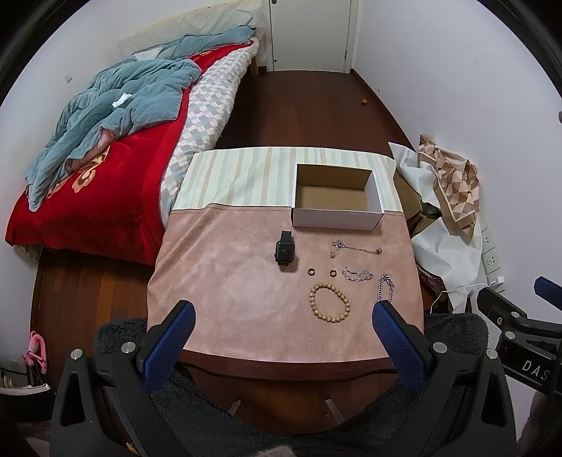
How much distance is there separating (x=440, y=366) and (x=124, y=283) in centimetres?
119.1

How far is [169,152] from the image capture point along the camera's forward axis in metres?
0.53

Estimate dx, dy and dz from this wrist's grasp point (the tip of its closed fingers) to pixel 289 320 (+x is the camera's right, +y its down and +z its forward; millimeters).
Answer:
(12, 114, 242)

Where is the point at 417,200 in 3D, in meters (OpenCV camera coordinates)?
(0.577, -0.161, 0.784)

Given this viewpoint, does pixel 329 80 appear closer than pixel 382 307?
No

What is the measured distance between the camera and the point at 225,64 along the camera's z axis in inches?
36.72

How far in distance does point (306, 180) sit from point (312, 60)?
2.21 m

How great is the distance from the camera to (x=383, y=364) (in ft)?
1.07

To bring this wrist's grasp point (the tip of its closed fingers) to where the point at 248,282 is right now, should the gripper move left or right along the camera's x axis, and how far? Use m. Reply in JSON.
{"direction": "left", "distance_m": 0.066}

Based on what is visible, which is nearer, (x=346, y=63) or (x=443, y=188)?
(x=443, y=188)

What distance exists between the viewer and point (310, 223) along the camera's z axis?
1.462 feet

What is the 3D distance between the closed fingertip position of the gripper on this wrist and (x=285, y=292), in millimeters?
275

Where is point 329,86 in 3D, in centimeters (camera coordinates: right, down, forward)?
(44.7, -144.8, 165.1)

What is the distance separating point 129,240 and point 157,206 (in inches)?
8.27

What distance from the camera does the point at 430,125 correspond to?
0.89 metres

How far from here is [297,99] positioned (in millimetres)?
1512

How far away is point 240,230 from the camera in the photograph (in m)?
0.46

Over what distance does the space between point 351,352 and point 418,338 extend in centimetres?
32.4

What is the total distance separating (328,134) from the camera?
50.55 inches

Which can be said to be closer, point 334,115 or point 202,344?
point 202,344

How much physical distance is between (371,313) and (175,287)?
1.302 ft

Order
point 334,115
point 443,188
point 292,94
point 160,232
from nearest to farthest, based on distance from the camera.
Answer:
point 160,232
point 443,188
point 334,115
point 292,94

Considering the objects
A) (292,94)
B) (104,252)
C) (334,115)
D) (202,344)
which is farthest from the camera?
(292,94)

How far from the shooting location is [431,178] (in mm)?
800

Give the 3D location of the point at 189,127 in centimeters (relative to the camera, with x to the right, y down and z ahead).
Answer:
(-31.6, -37.9, 61.5)

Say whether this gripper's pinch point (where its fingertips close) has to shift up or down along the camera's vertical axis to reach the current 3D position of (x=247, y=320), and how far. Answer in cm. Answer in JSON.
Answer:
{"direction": "down", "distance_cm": 11.6}

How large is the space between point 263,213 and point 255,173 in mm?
119
